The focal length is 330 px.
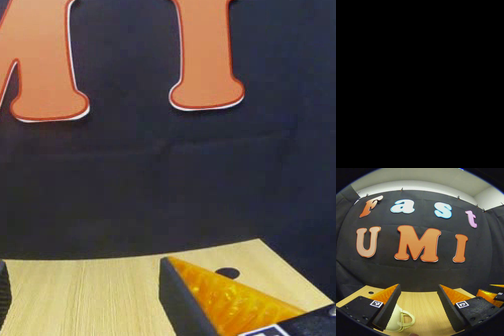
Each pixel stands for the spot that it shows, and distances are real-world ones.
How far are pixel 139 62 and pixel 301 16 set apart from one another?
1.311 feet

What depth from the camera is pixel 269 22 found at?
594 millimetres

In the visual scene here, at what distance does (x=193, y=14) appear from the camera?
0.55 m

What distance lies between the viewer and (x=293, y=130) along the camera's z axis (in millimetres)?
662

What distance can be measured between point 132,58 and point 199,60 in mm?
127

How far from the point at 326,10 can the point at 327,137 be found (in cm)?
33.1

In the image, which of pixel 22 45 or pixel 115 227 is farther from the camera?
pixel 115 227

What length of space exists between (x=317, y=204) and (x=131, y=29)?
61.0 centimetres

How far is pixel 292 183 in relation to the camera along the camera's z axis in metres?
0.70

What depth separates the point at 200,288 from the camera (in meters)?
0.13

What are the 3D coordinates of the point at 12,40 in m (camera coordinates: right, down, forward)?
(-0.265, -0.253, 0.478)

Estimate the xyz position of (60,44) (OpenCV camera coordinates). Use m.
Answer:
(-0.180, -0.242, 0.500)

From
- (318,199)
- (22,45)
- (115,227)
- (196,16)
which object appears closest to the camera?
(22,45)

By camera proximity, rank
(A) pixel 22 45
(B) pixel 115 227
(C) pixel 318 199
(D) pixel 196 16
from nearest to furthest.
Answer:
1. (A) pixel 22 45
2. (D) pixel 196 16
3. (B) pixel 115 227
4. (C) pixel 318 199

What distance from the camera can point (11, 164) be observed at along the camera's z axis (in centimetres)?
54.4

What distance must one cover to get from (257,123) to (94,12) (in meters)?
0.40

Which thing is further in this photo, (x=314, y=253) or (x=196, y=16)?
(x=314, y=253)

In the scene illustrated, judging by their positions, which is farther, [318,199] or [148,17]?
[318,199]

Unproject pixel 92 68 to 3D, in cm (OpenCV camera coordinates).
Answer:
(-12.7, -19.7, 52.6)

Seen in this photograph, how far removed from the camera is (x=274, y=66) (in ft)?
2.02

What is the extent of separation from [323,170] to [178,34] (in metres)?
0.48

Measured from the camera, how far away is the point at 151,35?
0.54 m

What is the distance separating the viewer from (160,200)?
0.64 meters
